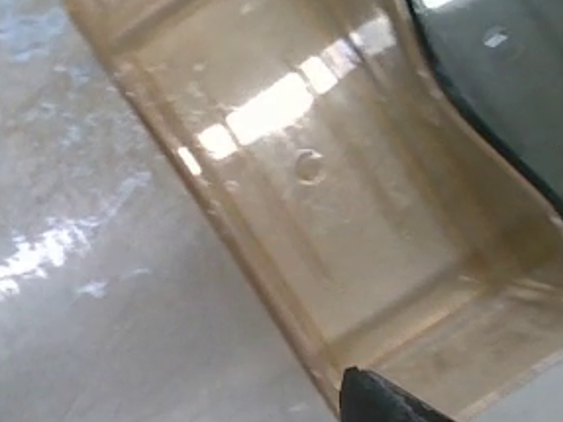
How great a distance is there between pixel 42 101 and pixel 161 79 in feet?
0.144

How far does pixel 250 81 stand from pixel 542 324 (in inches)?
5.32

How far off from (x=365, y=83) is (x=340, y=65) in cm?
1.1

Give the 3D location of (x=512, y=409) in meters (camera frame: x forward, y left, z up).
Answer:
(0.285, -0.082, -0.072)

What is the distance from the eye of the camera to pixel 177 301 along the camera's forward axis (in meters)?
0.273

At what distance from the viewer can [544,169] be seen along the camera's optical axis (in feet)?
0.938

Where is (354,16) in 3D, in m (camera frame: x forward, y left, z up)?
(0.280, -0.025, 0.068)

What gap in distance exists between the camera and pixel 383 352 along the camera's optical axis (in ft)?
0.917

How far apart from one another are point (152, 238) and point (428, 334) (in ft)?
0.343

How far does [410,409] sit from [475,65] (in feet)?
0.624

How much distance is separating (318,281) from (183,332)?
0.052 metres

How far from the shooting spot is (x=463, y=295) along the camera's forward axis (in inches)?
11.12

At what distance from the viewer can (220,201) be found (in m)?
0.275

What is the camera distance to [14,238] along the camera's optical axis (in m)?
0.267

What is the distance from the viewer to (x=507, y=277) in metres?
0.284

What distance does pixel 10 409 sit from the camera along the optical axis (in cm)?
26.6

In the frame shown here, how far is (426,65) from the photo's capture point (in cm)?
28.3

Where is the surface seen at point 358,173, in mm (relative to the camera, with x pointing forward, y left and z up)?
(279, -26, 13)
